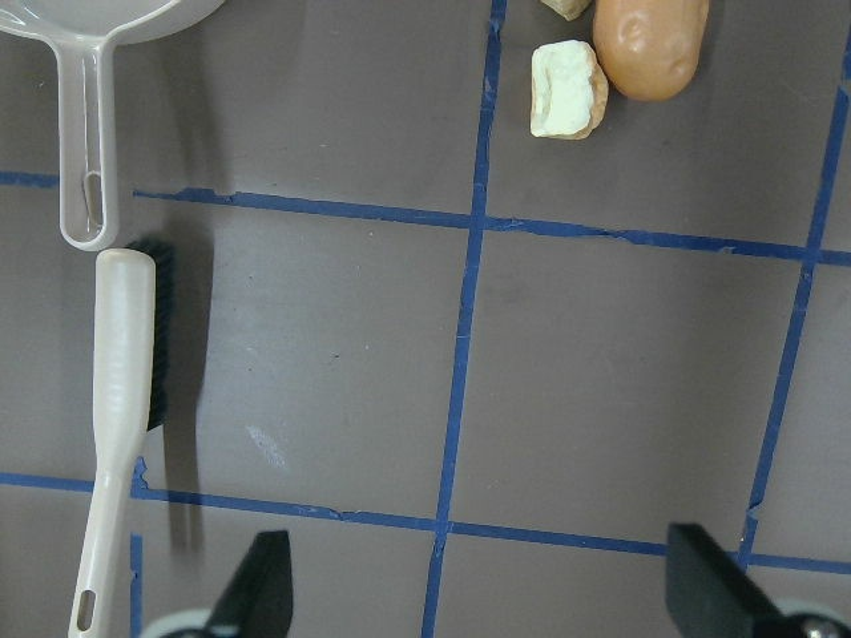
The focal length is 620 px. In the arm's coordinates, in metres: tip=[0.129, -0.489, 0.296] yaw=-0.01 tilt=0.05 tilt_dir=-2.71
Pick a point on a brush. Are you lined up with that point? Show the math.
Brush: pixel (134, 273)
Spot straight below the gripper: (462, 343)
Error right in the image ≈ -0.212 m
Error up in the image ≈ 0.060 m
Image right, in the arm's axes = (cos(yaw), sin(yaw)) = (cos(-0.01), sin(-0.01)) = (1.000, -0.010)
Image up, in the arm's axes = (-sin(yaw), cos(yaw)) = (0.010, 1.000)
Move = error right · image right + error up · image up = -0.212 · (1.000, -0.010) + 0.060 · (0.010, 1.000) = (-0.211, 0.062) m
Goal = tip + move = (0.129, -0.489) + (-0.211, 0.062) = (-0.082, -0.427) m
Length of the move = √((-0.211)² + 0.062²) = 0.220 m
Lined up (within 0.02 m)? 0.220 ≥ 0.02, so no
